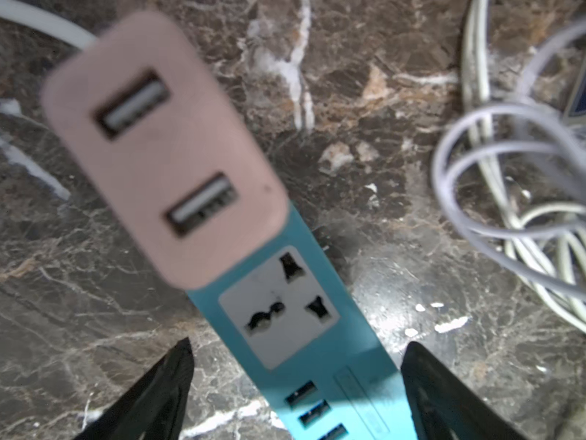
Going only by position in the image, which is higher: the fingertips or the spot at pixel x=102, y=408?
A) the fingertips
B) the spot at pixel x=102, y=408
A
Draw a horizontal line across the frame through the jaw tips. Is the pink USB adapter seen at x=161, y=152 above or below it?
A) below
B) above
B
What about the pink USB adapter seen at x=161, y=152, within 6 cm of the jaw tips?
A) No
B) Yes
A
